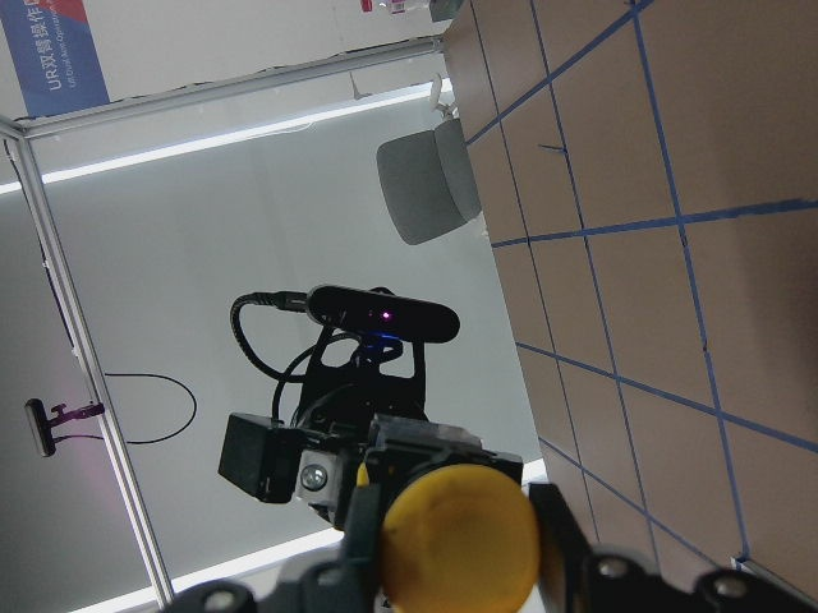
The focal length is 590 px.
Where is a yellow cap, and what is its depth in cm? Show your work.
Location: (458, 533)
Edge pixels: (381, 538), (538, 538)
Size in the image = 538 − 381 = 157 px
Real size ≈ 3.6 cm
Distance from the camera = focal length × real size ÷ size in the image = 590 × 3.6 ÷ 157 = 13.5 cm
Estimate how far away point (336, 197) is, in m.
2.387
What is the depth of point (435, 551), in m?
0.133
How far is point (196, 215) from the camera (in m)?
2.328
